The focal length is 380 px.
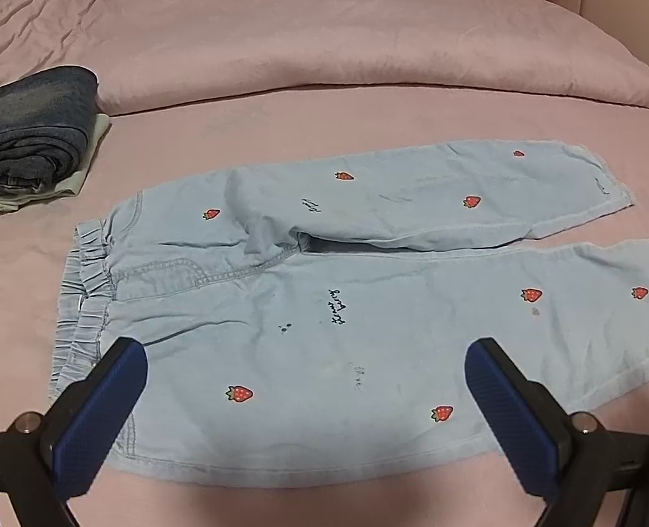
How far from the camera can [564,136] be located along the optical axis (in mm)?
474

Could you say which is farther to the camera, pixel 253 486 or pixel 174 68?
pixel 174 68

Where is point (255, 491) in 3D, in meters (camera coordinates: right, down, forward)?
(-0.043, 0.151, 0.217)

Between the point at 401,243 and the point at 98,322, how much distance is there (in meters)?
0.280

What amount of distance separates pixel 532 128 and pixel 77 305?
2.034 ft

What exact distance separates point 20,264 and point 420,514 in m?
0.452

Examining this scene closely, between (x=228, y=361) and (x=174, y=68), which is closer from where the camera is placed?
(x=228, y=361)

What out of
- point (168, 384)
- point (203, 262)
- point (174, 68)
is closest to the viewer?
point (168, 384)

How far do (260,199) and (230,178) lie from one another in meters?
0.057

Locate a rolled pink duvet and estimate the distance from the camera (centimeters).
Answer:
[309,38], 50.1 centimeters

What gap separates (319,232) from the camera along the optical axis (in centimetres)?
34.3

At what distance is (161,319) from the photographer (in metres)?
0.299

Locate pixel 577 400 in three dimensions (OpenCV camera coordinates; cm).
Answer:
(20.5, 11.4, 24.6)

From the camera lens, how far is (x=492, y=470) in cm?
22.0

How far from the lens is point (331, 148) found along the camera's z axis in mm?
448

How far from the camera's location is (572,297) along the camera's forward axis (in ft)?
1.002

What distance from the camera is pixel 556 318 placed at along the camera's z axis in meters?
0.294

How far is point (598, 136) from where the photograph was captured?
1.572 ft
